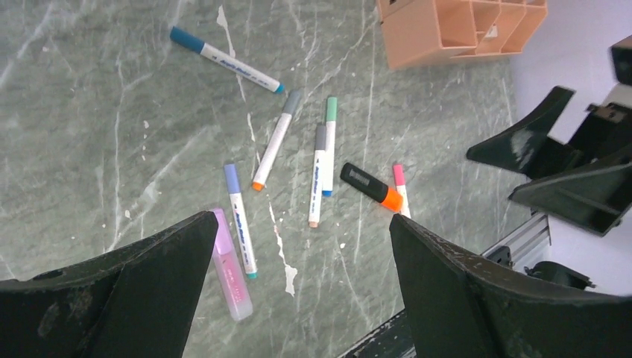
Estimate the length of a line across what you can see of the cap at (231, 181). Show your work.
Real size ~ 3.0 cm
Edge pixels: (229, 164), (234, 193)
Apparent size = sqrt((234 - 229)**2 + (193 - 164)**2) = 29 px
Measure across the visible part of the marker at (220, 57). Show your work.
Real size ~ 12.3 cm
Edge pixels: (171, 32), (283, 89)
Apparent size = sqrt((283 - 171)**2 + (89 - 32)**2) = 126 px
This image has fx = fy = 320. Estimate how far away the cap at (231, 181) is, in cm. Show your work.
Depth = focal length * real size / apparent size = 320 * 3.0 / 29 = 33.1 cm
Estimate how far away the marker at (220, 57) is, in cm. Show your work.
Depth = focal length * real size / apparent size = 320 * 12.3 / 126 = 31.2 cm
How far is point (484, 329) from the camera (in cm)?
6.7
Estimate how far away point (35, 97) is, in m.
0.251
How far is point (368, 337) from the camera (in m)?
0.440
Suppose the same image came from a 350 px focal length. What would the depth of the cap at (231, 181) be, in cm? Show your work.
Depth = focal length * real size / apparent size = 350 * 3.0 / 29 = 36.2 cm
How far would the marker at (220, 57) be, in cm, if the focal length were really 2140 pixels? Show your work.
Depth = focal length * real size / apparent size = 2140 * 12.3 / 126 = 208.9 cm
